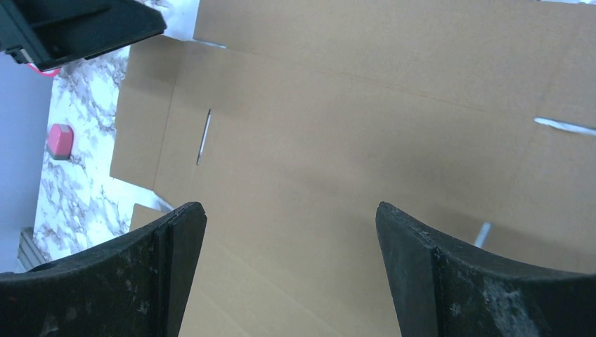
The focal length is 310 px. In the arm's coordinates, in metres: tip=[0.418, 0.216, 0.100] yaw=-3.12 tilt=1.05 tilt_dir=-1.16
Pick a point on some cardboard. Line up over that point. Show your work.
Cardboard: pixel (375, 100)
Going straight down, the gripper lands at: (359, 202)
Gap right in the picture ≈ 0.016 m
Gap up in the picture ≈ 0.071 m
Picture right, in the arm's axes = (cos(yaw), sin(yaw)) = (cos(-3.12), sin(-3.12)) = (-1.000, -0.022)
Picture up, in the arm's axes = (-sin(yaw), cos(yaw)) = (0.022, -1.000)
Move = gap right × picture right + gap up × picture up = 0.016 × (-1.000, -0.022) + 0.071 × (0.022, -1.000) = (-0.014, -0.071) m
Goal = tip + move = (0.418, 0.216) + (-0.014, -0.071) = (0.404, 0.145) m
Distance to move = √((-0.014)² + (-0.071)²) = 0.072 m
Lined up before moving (within 0.02 m)? 0.072 ≥ 0.02, so no
